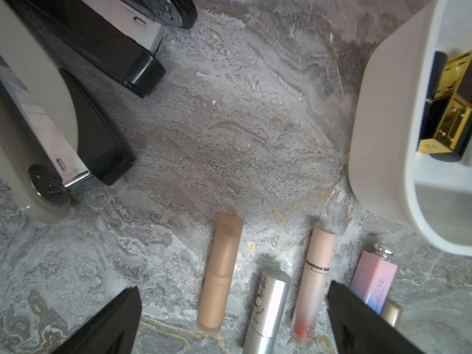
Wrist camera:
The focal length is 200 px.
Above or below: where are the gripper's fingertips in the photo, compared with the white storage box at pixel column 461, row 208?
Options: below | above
below
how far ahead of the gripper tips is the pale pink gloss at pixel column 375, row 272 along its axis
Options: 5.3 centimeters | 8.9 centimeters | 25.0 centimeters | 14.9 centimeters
5.3 centimeters
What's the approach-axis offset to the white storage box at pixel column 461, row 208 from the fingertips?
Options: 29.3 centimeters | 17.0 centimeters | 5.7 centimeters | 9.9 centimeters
9.9 centimeters
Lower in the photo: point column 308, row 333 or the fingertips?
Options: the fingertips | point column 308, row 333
point column 308, row 333
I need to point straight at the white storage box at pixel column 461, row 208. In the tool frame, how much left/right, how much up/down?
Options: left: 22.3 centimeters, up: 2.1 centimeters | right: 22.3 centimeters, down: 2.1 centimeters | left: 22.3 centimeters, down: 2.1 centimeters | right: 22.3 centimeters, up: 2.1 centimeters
right: 22.3 centimeters, down: 2.1 centimeters
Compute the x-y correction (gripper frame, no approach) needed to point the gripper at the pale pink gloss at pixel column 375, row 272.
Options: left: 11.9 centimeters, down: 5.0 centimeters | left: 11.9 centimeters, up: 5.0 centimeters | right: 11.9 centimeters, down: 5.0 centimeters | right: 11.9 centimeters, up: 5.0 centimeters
right: 11.9 centimeters, down: 5.0 centimeters
